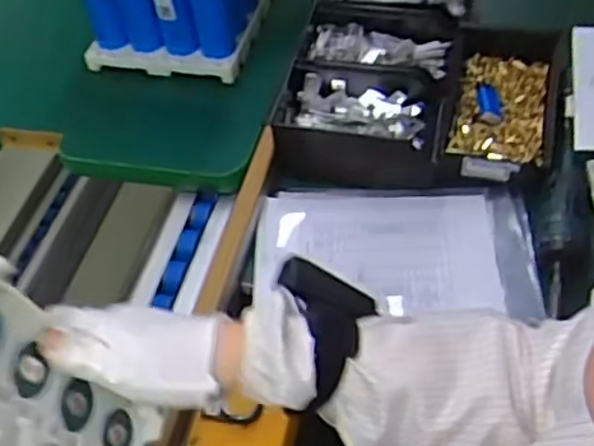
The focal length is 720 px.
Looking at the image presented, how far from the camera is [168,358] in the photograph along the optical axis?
0.425m

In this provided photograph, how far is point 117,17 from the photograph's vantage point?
0.766 meters

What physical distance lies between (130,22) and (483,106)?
38.0 cm

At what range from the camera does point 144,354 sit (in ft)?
1.403

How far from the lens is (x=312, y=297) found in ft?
1.597

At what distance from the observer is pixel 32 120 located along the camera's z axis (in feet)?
3.975

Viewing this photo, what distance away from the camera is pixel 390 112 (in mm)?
751

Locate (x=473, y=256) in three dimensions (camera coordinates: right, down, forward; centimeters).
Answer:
(15.9, 3.0, 65.6)

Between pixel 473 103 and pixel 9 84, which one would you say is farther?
pixel 9 84

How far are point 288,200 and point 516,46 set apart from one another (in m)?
0.292

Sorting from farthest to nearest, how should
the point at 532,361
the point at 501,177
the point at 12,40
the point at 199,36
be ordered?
the point at 12,40, the point at 199,36, the point at 501,177, the point at 532,361

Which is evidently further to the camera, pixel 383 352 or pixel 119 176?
pixel 119 176

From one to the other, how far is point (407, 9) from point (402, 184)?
0.722 feet

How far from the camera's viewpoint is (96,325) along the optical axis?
0.442 m

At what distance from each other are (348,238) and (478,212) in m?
0.126

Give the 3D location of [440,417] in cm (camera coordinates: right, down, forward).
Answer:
(8.6, 11.6, 43.7)

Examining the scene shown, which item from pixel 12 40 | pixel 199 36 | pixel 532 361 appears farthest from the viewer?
pixel 12 40

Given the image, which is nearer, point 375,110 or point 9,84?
point 375,110

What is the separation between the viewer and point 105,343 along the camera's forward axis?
1.413 feet

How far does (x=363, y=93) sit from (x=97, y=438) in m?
0.442

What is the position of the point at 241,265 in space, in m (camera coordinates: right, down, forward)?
(-0.051, 0.039, 0.664)

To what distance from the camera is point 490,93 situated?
0.735m

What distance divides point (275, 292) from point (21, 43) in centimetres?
86.9
